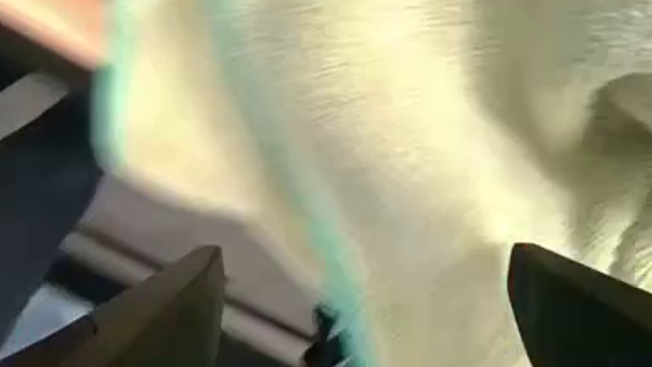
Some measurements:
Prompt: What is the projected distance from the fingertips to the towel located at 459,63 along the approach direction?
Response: approx. 2.5 cm

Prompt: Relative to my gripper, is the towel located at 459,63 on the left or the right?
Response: right

